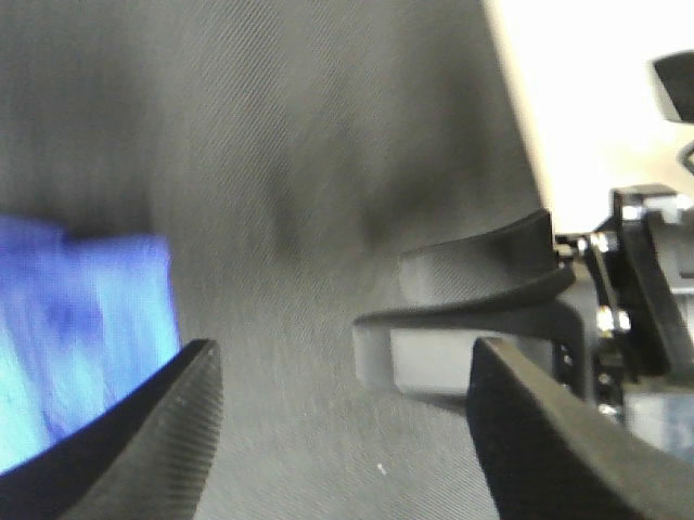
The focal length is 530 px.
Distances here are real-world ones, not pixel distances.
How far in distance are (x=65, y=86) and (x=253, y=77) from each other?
0.276ft

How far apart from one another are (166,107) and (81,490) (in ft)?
0.67

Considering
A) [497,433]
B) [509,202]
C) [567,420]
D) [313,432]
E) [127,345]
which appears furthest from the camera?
[509,202]

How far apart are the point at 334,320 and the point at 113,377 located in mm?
111

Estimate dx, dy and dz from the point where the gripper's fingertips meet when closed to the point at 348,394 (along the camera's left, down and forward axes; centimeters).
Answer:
(-0.2, 5.5, 17.1)

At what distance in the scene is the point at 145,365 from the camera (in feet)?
0.77

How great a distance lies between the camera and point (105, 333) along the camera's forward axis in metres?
0.23

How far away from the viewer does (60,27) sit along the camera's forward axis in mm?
218

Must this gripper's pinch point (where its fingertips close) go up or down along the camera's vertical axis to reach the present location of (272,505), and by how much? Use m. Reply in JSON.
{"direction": "down", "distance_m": 0.102}

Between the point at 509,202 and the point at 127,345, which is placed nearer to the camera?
the point at 127,345

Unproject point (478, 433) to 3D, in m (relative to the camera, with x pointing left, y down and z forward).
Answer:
(-0.029, 0.042, 0.115)

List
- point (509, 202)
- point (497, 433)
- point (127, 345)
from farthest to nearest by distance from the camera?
1. point (509, 202)
2. point (127, 345)
3. point (497, 433)

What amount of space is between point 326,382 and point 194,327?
0.08 metres

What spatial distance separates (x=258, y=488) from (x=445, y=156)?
0.21 metres

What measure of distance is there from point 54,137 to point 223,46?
0.09 metres

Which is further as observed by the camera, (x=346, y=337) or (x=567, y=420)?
(x=346, y=337)

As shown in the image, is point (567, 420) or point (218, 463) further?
point (218, 463)

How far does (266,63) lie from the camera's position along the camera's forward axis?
270 mm

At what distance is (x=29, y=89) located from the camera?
0.696ft

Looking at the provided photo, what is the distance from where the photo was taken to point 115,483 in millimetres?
68

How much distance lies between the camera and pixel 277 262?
0.889ft

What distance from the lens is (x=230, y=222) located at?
0.26 metres

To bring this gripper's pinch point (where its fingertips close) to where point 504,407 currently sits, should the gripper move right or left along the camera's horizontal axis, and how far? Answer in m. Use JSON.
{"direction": "right", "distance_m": 0.030}

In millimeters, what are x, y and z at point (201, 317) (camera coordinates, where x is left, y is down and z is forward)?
(67, 38, 248)

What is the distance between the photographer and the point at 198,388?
102mm

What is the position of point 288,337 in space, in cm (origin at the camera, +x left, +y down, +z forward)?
(2.9, 5.2, 27.3)

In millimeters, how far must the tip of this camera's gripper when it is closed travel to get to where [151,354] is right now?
143
